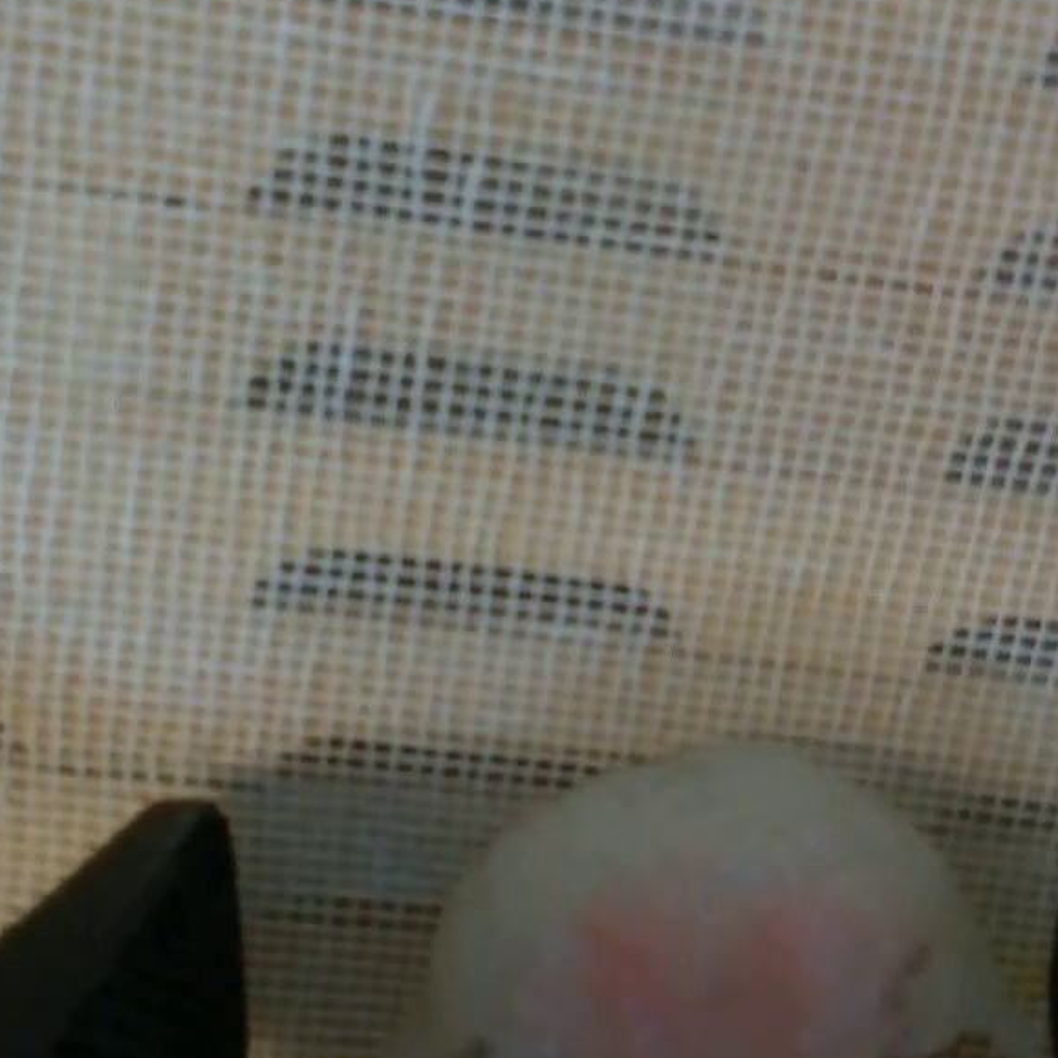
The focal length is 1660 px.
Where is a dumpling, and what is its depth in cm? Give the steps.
Position in the image: (701, 949)
Edge pixels: (420, 996), (951, 869)
Span in the image = √((951 - 420)² + (996 - 869)²) = 546 px
Real span ≈ 3.9 cm
Distance from the camera = focal length × real span / span in the image = 1660 × 3.9 / 546 = 11.9 cm
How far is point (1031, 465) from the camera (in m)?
0.119
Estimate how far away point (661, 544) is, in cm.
11.8
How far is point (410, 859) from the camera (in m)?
0.124
